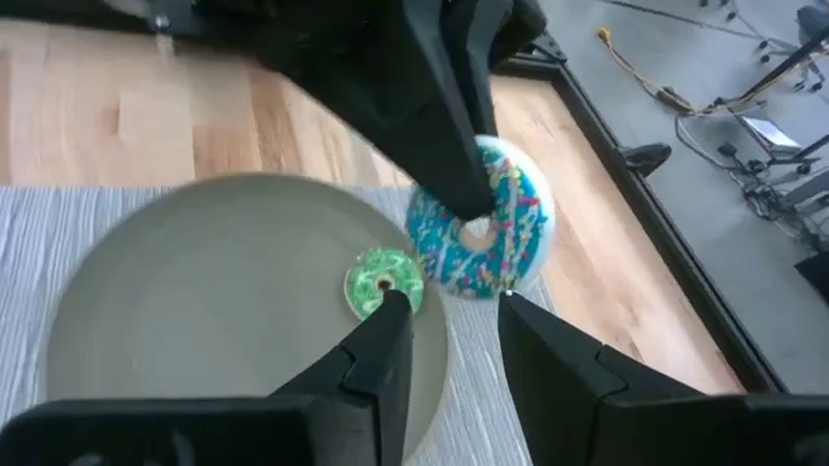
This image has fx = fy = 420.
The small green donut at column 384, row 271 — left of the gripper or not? Yes
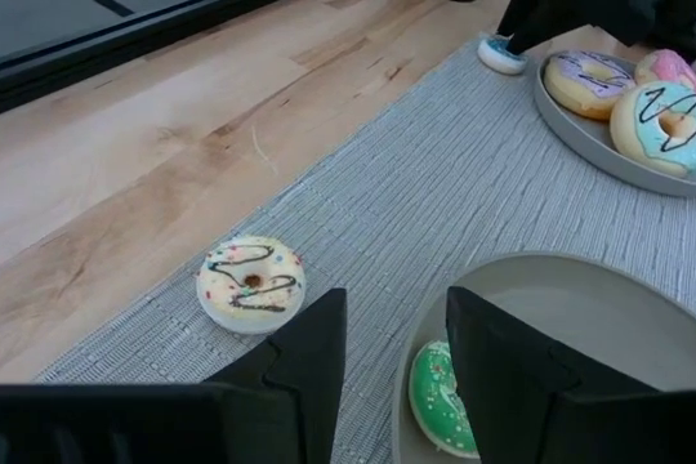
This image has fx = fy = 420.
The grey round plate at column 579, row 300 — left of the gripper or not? No
